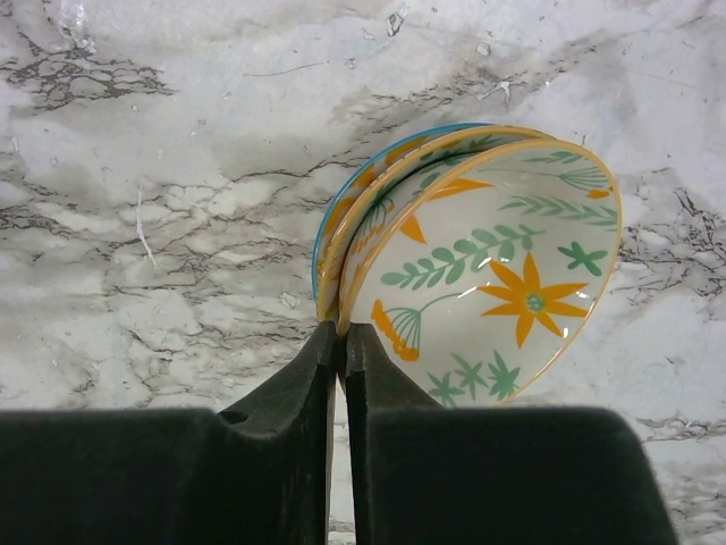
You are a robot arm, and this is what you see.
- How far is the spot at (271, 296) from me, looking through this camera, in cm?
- Roughly 25 centimeters
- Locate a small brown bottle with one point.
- Not in view
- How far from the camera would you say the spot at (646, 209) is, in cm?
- Roughly 24 centimeters
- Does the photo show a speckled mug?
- No
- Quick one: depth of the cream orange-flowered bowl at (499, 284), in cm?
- Roughly 19 centimeters
